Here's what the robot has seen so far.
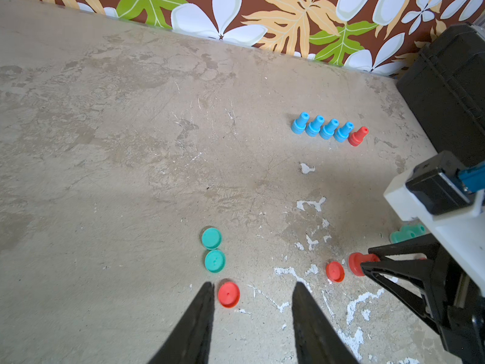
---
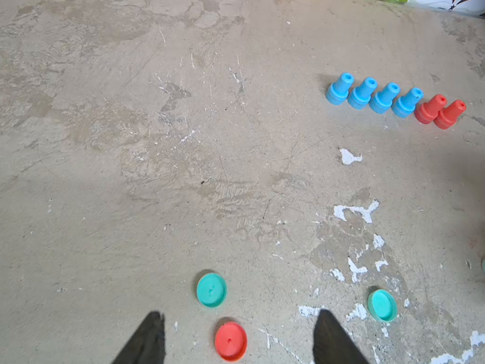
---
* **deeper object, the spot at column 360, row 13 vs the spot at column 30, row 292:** spot at column 360, row 13
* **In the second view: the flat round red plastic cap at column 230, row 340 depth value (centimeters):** 26.8
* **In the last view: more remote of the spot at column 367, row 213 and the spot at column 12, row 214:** spot at column 367, row 213
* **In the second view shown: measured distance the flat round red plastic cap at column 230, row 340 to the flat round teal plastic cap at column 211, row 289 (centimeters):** 4.0
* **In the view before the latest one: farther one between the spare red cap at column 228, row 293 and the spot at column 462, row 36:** spot at column 462, row 36
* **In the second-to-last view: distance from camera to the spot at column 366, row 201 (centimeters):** 37.2
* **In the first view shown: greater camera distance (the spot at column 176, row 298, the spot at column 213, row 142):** spot at column 213, row 142
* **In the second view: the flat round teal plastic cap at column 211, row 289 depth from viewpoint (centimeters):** 27.9
